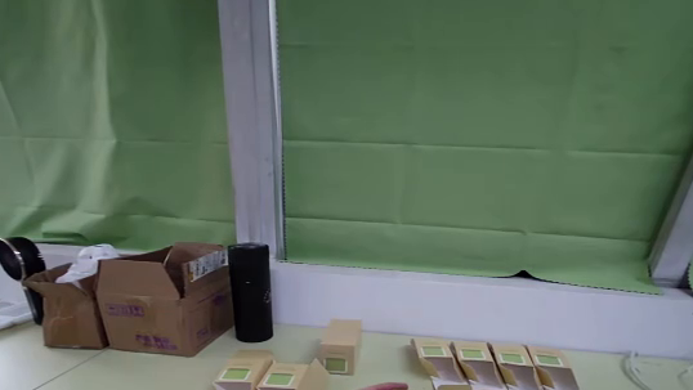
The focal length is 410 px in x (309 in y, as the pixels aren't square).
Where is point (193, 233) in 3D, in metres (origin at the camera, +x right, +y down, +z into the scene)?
(-0.331, 0.113, 0.912)

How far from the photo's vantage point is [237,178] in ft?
2.630

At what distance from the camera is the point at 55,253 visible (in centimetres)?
71.0

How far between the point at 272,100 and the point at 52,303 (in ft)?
1.879

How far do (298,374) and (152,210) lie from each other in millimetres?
570

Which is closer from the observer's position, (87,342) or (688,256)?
(87,342)

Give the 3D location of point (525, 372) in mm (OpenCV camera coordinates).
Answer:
(256, 328, 514)

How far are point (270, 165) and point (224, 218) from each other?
0.204 meters

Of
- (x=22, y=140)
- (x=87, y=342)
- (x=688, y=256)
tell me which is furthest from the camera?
(x=22, y=140)

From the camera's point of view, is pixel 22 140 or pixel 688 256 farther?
pixel 22 140

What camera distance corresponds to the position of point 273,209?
31.81 inches

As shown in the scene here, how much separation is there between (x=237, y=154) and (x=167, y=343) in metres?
0.447

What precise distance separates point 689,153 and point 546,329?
1.520 ft

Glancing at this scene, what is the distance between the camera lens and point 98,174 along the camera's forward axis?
0.881m

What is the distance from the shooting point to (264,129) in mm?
780

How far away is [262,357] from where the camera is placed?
0.541 metres

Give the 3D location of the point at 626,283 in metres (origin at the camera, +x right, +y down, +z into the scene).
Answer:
(0.509, 0.206, 0.702)

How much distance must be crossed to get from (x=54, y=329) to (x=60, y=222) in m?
0.385

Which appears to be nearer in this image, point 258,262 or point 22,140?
point 258,262

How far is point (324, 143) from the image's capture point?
784 mm

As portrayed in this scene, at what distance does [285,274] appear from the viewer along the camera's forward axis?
2.489 feet

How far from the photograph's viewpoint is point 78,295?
62.4 centimetres

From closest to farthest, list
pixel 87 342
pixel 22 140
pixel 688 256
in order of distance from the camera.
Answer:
pixel 87 342 < pixel 688 256 < pixel 22 140
